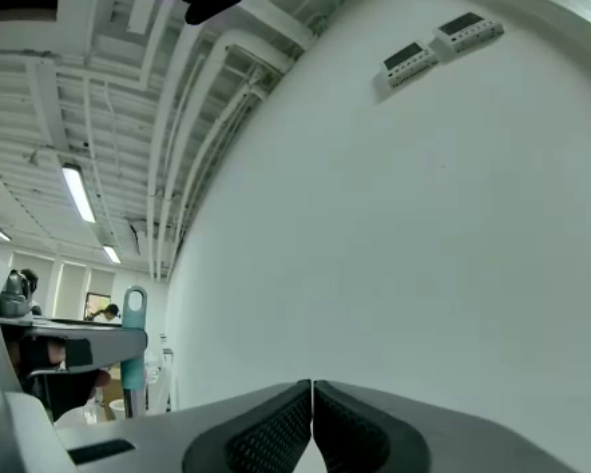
farther of the teal handle @ (133, 321) and the surface at (453, 366): teal handle @ (133, 321)
farther of the surface at (325, 453) and the surface at (225, 128): surface at (225, 128)
farther of the surface at (488, 221) and the surface at (455, 393): surface at (488, 221)
